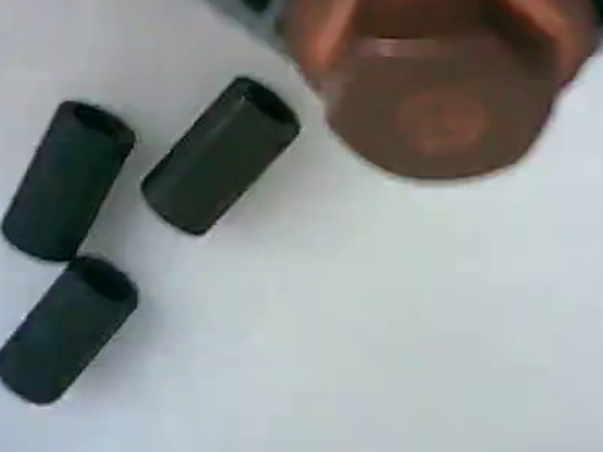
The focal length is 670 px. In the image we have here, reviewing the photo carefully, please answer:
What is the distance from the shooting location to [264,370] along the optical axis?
10.64 inches

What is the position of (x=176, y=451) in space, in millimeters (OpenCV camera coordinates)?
(-50, 91, 269)

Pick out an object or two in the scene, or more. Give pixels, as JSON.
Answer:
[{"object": "copper bolt", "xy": [436, 45]}]

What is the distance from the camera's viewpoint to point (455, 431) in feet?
0.924

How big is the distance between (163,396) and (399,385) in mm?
95

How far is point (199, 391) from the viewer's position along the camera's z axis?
0.880 ft

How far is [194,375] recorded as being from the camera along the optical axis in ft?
0.878

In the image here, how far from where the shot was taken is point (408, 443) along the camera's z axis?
0.279 meters

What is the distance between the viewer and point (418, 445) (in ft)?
0.917

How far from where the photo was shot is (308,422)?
0.273 m

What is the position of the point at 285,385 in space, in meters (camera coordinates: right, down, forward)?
(-0.006, 0.064, 0.271)

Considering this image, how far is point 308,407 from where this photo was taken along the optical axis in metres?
0.273
